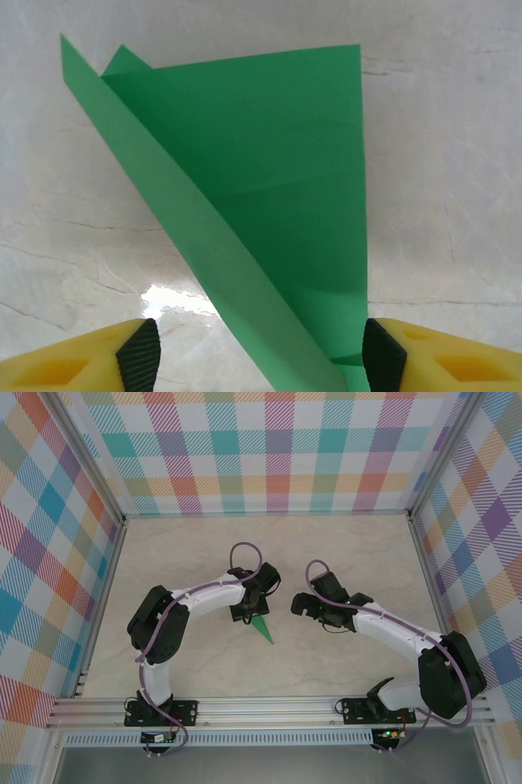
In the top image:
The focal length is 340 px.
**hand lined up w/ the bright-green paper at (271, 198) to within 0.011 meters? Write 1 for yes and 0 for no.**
0

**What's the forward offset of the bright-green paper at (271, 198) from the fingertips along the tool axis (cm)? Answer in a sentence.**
The forward distance from the fingertips along the approach axis to the bright-green paper at (271, 198) is 3.4 centimeters.

